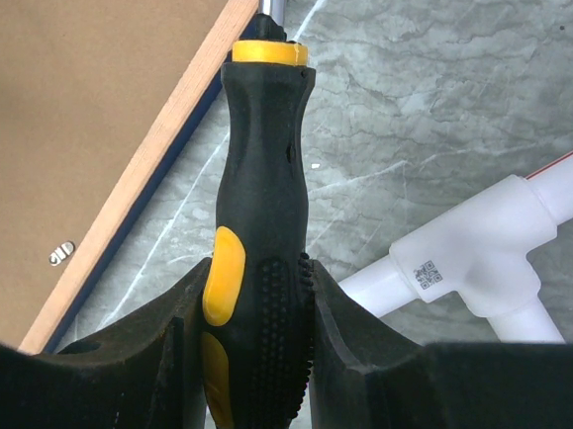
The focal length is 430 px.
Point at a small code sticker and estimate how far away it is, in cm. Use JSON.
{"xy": [429, 276], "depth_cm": 19.5}
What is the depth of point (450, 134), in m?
0.213
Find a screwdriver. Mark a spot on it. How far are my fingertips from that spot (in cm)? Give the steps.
Where the fingertips would meet: at (261, 268), depth ≈ 14.9 cm
Screwdriver: at (256, 335), depth ≈ 10.3 cm
Ahead = object depth − fingertip depth = 10.3 − 14.9 = -4.6 cm
Right of the fingertips ≈ 0.1 cm
Down from the fingertips ≈ 1.0 cm
Straight-line distance = √(ahead² + right² + down²) = √((-4.6)² + 0.1² + 1.0²) = 4.7 cm
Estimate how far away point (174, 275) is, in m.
0.267
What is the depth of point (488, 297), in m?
0.192
